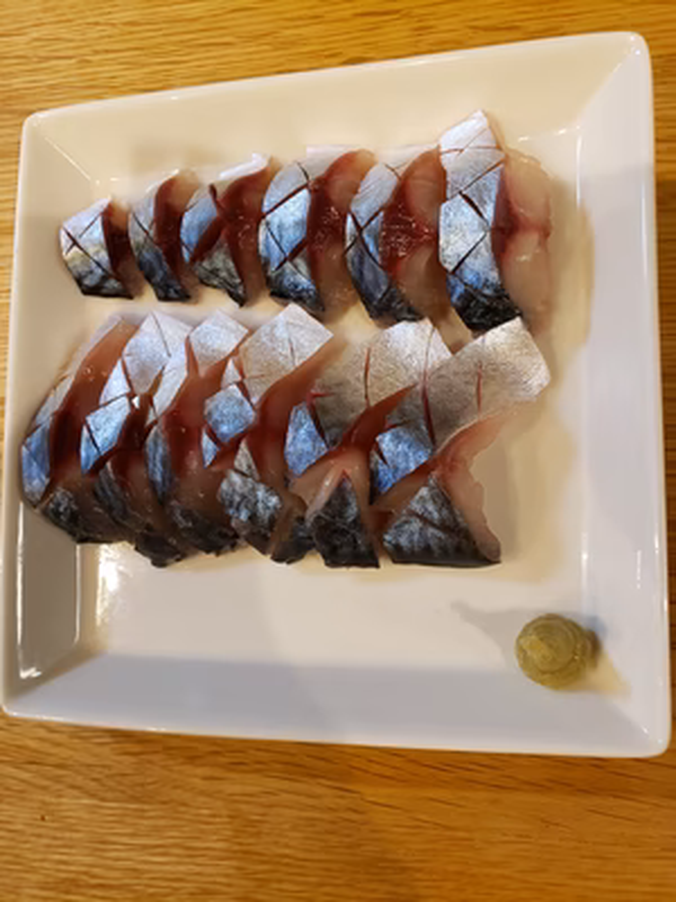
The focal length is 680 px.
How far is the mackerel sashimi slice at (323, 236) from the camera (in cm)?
24.8
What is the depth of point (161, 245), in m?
0.254
